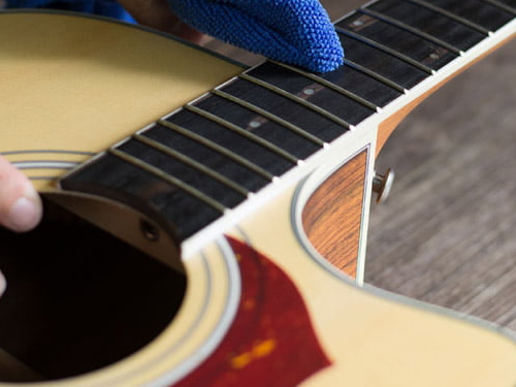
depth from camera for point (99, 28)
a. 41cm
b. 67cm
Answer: b.
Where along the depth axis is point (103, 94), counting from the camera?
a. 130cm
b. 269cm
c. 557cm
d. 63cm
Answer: d.
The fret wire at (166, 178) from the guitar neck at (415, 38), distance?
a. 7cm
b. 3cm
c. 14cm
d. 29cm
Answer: c.
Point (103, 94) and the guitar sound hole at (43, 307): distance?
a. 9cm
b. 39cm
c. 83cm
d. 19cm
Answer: a.
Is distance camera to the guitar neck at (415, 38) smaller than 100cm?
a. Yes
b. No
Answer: a.
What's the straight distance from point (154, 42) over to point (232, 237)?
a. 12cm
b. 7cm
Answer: a.
